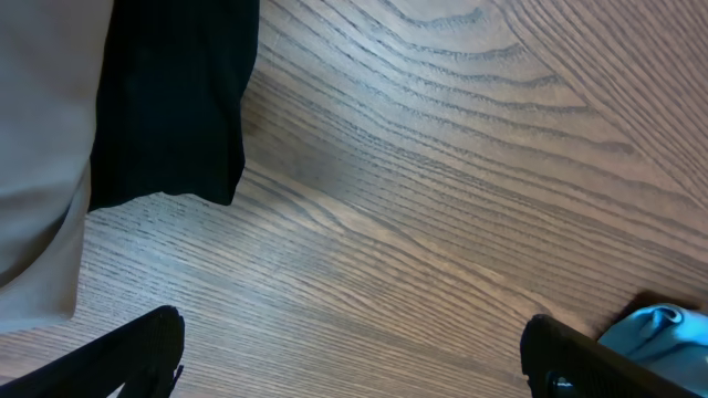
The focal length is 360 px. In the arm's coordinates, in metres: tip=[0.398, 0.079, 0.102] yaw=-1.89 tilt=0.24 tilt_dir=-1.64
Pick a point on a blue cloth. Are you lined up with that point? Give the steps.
Blue cloth: pixel (659, 336)
Where the gripper would land: (306, 184)
Offset right in the image ≈ 0.272 m
Offset up in the image ≈ -0.140 m
Image right, in the arm's axes = (cos(yaw), sin(yaw)) = (cos(-1.89), sin(-1.89)) = (-0.314, -0.949)
Image up, in the arm's axes = (-sin(yaw), cos(yaw)) = (0.949, -0.314)
Move = offset right × image right + offset up × image up = 0.272 × (-0.314, -0.949) + (-0.140) × (0.949, -0.314) = (-0.218, -0.214) m
Target = tip + move = (0.398, 0.079) + (-0.218, -0.214) = (0.180, -0.135) m
Length of the move = √((-0.218)² + (-0.214)²) = 0.305 m
Lined up (within 0.02 m)? 0.305 ≥ 0.02, so no
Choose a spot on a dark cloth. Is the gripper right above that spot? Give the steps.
Dark cloth: pixel (180, 42)
Where the gripper would land: (306, 184)
Offset right in the image ≈ -0.040 m
Offset up in the image ≈ 0.069 m
Image right, in the arm's axes = (cos(yaw), sin(yaw)) = (cos(-1.89), sin(-1.89)) = (-0.314, -0.949)
Image up, in the arm's axes = (-sin(yaw), cos(yaw)) = (0.949, -0.314)
Move = offset right × image right + offset up × image up = -0.040 × (-0.314, -0.949) + 0.069 × (0.949, -0.314) = (0.078, 0.016) m
Target = tip + move = (0.398, 0.079) + (0.078, 0.016) = (0.476, 0.095) m
Length of the move = √(0.078² + 0.016²) = 0.080 m
Lined up (within 0.02 m)? 0.080 ≥ 0.02, so no
